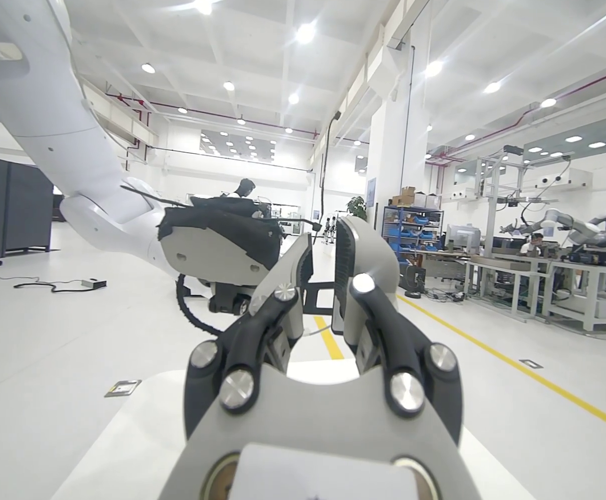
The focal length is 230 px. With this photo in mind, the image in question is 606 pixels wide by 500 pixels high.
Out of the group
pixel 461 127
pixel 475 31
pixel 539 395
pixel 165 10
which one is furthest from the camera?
pixel 461 127

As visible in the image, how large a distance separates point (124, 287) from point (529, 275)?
524.7cm

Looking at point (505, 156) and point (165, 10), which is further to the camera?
point (165, 10)

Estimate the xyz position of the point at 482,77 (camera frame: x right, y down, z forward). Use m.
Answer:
(4.067, -3.894, 4.363)

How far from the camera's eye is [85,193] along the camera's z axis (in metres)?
0.371

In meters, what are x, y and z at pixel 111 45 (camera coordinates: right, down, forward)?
(-4.370, -4.726, 5.212)

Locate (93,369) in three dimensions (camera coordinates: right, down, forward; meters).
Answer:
(-1.295, 0.735, 1.599)

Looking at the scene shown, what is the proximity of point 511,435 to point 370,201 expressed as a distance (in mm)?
5308

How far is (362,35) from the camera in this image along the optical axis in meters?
4.331

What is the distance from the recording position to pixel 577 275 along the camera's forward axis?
265.5 centimetres

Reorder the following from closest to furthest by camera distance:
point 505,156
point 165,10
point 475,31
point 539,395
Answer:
point 539,395
point 505,156
point 475,31
point 165,10

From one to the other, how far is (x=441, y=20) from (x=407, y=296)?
5.110 metres

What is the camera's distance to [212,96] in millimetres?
6718

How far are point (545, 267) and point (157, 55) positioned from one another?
28.889 ft

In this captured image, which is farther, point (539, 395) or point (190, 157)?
point (190, 157)

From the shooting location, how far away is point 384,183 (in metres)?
5.338

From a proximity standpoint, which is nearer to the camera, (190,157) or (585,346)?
(585,346)

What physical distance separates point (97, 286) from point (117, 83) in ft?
22.292

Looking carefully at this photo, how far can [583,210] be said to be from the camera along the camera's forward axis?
402.3 centimetres

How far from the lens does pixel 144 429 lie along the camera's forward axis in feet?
1.334

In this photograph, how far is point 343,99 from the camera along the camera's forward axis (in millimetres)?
6252

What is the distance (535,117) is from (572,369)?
629.1 centimetres

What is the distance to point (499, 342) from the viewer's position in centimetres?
210.8
